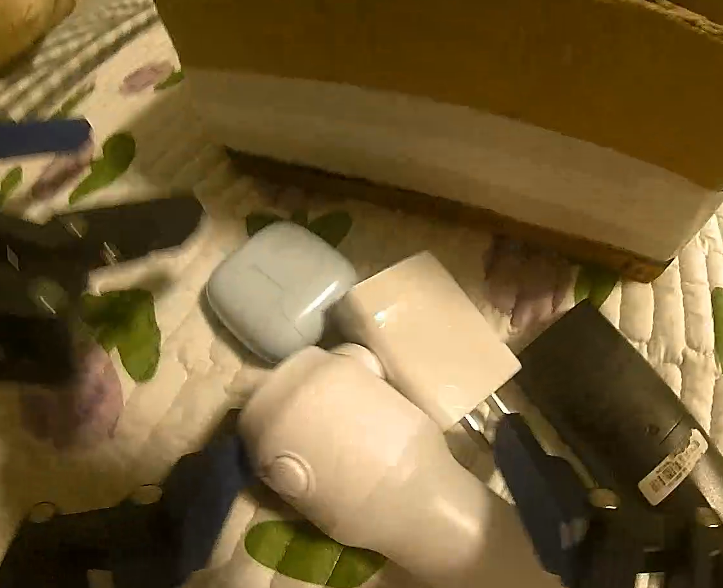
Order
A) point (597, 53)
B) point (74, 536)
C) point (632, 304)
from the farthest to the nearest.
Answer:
point (632, 304), point (597, 53), point (74, 536)

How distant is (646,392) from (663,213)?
0.194 ft

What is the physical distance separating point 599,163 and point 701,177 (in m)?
0.035

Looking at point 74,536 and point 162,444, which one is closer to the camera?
point 74,536

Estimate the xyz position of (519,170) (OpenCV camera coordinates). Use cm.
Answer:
(5.0, -4.0, 11.5)

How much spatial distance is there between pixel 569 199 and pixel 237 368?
126 mm

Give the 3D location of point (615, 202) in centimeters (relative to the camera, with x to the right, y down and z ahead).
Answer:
(8.2, -3.1, 10.8)

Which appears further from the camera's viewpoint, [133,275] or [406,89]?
[133,275]

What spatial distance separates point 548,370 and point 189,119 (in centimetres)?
21.6

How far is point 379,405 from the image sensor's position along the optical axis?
0.094 m

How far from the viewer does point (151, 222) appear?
101mm

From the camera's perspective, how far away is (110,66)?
23.2cm

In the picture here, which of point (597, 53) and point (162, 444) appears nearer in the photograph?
point (597, 53)

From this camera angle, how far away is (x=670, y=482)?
80 mm

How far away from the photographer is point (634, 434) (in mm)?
93

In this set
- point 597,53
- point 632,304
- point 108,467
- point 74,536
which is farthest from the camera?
point 632,304

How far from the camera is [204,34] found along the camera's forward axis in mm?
113

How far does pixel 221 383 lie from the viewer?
127 millimetres

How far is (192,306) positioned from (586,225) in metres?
0.149

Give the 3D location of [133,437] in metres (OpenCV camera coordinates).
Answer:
(-0.078, 0.048, 0.112)

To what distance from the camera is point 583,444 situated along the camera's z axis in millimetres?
100

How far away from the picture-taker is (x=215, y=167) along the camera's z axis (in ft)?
0.601

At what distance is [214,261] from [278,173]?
51 millimetres
